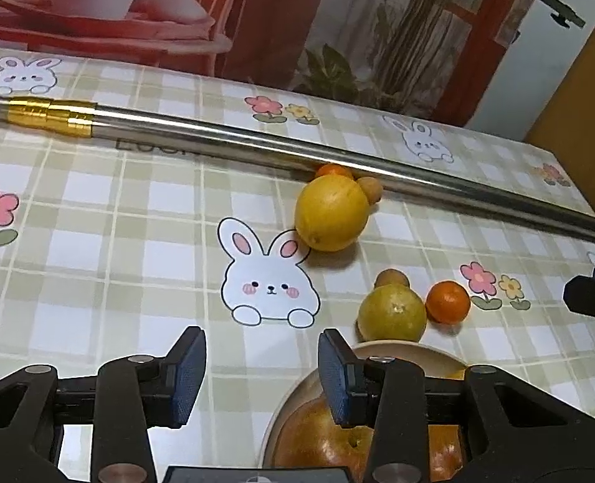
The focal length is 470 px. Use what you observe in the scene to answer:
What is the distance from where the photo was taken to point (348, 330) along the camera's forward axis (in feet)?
1.064

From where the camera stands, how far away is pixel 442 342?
0.347m

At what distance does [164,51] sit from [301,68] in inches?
8.87

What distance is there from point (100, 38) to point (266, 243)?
0.462m

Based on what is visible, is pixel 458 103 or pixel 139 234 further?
pixel 458 103

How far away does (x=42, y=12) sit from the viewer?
20.79 inches

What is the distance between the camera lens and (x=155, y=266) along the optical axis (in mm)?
304

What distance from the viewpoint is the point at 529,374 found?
35.3 centimetres

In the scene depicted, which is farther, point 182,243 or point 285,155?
point 285,155

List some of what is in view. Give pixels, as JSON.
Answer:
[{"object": "plate", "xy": [412, 351]}]

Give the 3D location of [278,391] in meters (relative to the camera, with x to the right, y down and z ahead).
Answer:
(-0.010, 0.092, 0.274)

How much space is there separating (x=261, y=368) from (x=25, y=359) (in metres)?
0.143

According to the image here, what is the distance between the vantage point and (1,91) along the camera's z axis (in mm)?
366

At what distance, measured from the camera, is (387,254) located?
0.393 m

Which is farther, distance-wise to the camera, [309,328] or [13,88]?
[13,88]

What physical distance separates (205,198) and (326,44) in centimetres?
45.9

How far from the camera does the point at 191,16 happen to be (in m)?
0.609

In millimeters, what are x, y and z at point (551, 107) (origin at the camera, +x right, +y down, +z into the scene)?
(446, -226, 698)
